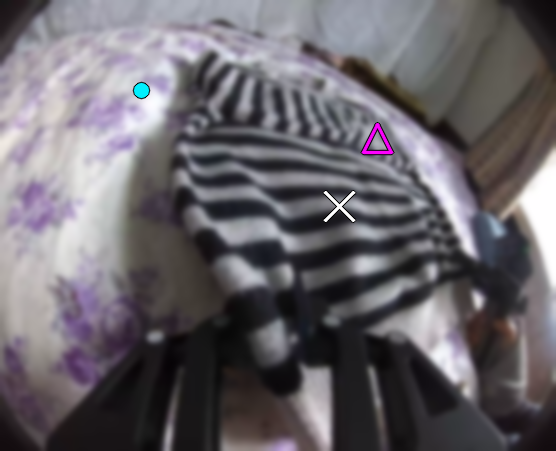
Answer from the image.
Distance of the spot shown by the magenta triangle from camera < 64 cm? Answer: Yes.
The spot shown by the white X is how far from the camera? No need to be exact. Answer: 16 cm.
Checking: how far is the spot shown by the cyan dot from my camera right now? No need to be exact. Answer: 15 cm.
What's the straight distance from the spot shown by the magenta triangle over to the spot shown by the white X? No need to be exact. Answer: 23 cm.
